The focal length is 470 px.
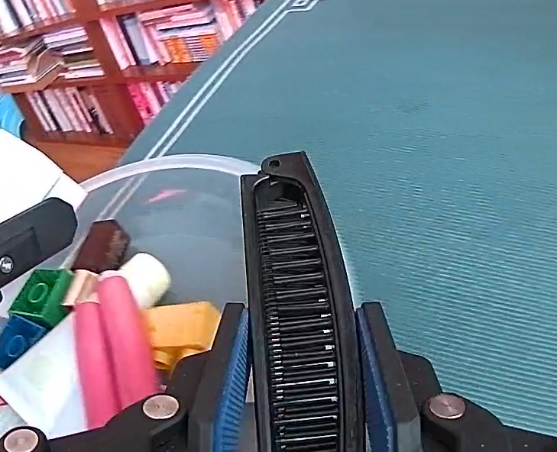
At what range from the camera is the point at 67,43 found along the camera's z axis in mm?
1537

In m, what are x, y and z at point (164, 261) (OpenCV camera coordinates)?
(-0.061, 0.019, 0.246)

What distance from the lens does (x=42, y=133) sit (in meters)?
2.094

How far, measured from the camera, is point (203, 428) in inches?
2.93

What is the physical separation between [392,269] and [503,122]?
121 mm

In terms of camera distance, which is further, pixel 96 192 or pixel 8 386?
pixel 96 192

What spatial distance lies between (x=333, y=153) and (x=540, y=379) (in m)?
0.171

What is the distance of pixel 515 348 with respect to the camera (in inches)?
6.52

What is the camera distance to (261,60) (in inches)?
14.86

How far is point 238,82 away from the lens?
362 millimetres

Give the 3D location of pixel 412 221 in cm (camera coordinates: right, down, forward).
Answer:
(6.5, -0.2, 22.3)

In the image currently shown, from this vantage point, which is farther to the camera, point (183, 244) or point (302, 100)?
point (302, 100)

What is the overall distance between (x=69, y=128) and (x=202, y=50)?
0.951 m

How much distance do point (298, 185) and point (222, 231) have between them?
0.104 m

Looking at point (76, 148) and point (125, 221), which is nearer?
point (125, 221)

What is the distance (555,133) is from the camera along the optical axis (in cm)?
23.1

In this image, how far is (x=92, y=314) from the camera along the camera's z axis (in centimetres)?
17.7

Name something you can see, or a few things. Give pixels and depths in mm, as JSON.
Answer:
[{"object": "black comb", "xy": [299, 321], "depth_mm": 117}]
